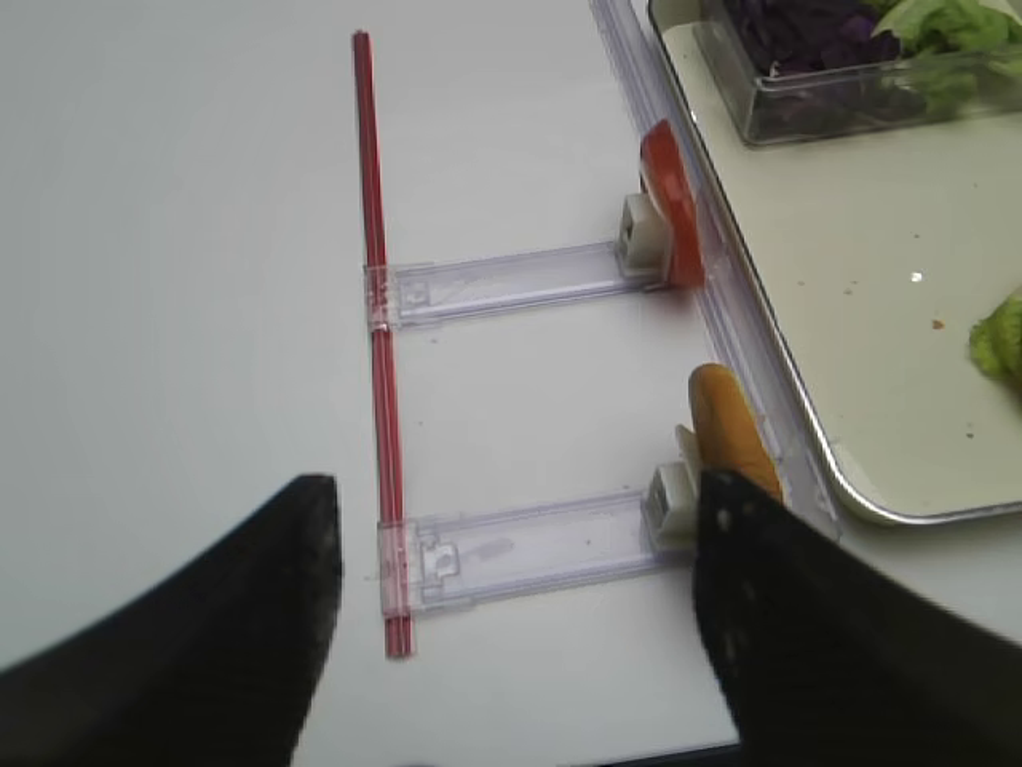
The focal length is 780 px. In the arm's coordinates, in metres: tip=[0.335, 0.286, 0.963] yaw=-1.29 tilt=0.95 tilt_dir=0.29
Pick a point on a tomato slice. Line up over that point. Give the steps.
Tomato slice: at (665, 179)
Going straight down, the gripper lands at: (518, 723)
Error right in the picture ≈ 0.070 m
Error up in the picture ≈ 0.218 m
Picture right, in the arm's axes = (cos(yaw), sin(yaw)) = (cos(-1.29), sin(-1.29)) = (0.277, -0.961)
Picture up, in the arm's axes = (-sin(yaw), cos(yaw)) = (0.961, 0.277)
Move = error right × picture right + error up × picture up = 0.070 × (0.277, -0.961) + 0.218 × (0.961, 0.277) = (0.229, -0.007) m
Goal = tip + move = (0.335, 0.286) + (0.229, -0.007) = (0.564, 0.279) m
Distance to move = √(0.229² + (-0.007)²) = 0.229 m
Lined up before the move (within 0.02 m)? 0.229 ≥ 0.02, so no
